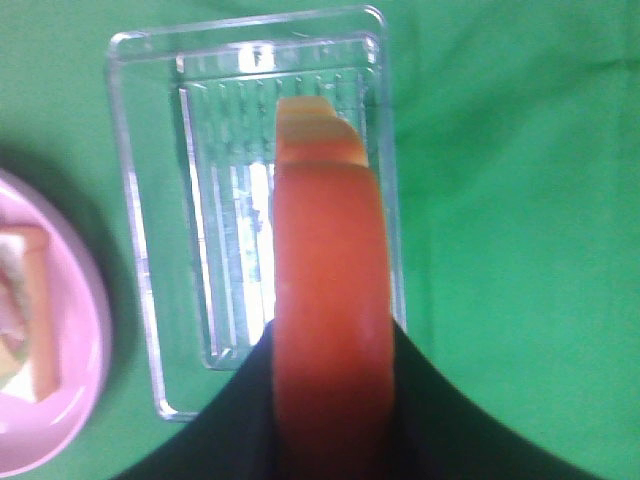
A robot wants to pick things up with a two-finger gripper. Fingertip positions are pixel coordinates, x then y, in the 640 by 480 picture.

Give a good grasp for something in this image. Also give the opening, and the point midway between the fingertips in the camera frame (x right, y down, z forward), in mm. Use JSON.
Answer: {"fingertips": [[147, 24], [169, 84]], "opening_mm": 33, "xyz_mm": [-87, -90, 270]}

